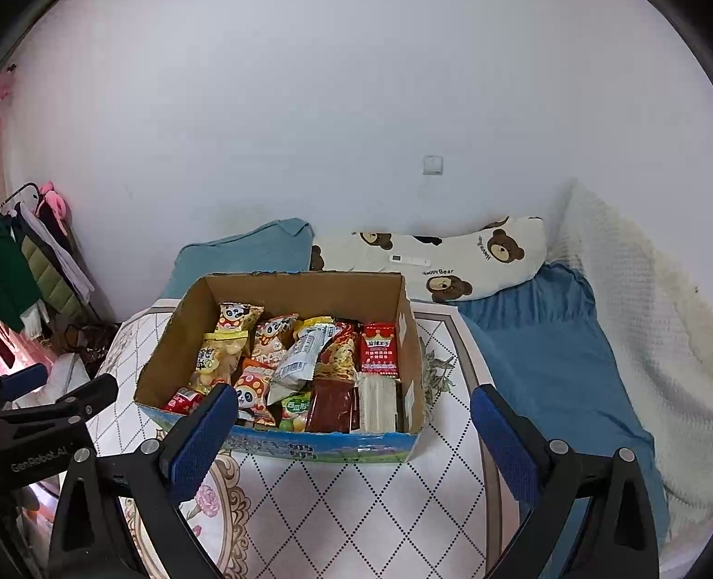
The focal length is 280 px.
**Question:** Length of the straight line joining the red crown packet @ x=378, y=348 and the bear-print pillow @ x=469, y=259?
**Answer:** 75.4 centimetres

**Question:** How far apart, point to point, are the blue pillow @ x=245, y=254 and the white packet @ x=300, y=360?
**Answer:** 95.1 centimetres

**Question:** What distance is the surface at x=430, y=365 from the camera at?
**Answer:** 40.7 centimetres

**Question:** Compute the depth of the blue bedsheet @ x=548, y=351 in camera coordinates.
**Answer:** 76.0 centimetres

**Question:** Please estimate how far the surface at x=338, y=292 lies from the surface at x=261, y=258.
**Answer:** 77.9 centimetres

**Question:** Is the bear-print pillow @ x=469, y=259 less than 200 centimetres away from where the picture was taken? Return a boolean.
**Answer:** True

